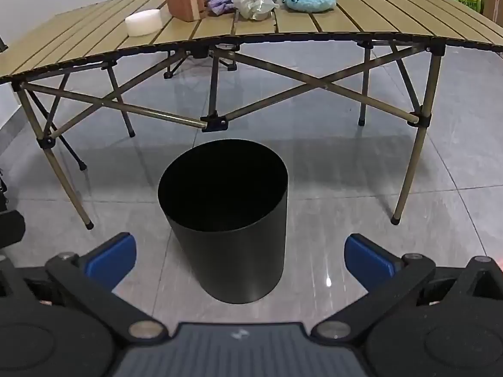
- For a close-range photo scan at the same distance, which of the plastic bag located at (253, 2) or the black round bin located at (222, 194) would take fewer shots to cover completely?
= the plastic bag
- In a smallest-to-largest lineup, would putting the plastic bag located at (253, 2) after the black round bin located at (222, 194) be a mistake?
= yes
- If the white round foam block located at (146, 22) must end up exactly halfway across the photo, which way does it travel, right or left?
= right
